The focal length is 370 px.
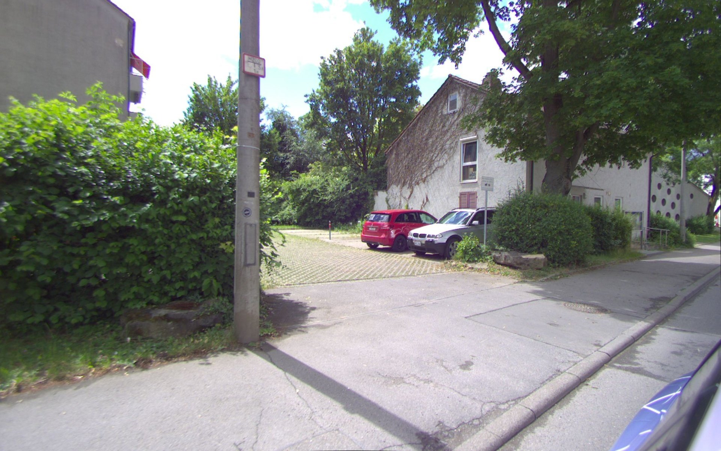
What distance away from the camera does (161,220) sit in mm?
4425

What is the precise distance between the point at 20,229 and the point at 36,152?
0.84 metres

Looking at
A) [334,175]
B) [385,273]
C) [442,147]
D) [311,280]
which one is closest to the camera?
[311,280]

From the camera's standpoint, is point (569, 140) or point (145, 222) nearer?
point (145, 222)

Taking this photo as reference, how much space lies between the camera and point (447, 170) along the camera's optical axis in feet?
67.4

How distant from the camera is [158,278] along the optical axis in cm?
450

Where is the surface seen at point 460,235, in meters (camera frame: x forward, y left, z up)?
(12.11, -3.39, -0.46)

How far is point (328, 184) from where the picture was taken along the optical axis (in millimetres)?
27867

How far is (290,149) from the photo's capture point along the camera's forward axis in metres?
38.6

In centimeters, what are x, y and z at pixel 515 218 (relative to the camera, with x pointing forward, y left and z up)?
(1049, -450, 9)

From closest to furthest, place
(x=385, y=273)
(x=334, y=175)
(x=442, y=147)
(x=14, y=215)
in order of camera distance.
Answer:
(x=14, y=215) < (x=385, y=273) < (x=442, y=147) < (x=334, y=175)

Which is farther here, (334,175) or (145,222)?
(334,175)

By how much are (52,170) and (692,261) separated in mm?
17967

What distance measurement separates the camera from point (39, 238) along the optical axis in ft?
12.5

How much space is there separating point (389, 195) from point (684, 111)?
16.5 metres

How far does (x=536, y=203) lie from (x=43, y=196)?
1062 centimetres

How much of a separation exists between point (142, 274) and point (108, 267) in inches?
13.8

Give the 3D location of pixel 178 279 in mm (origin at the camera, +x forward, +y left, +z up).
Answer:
(4629, 2203, -696)

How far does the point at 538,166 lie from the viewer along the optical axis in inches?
664

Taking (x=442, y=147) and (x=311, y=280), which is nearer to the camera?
(x=311, y=280)

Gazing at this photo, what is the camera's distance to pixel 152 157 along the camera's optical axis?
453 centimetres

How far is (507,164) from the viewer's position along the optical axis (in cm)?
1733

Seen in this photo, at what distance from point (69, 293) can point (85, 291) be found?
17cm
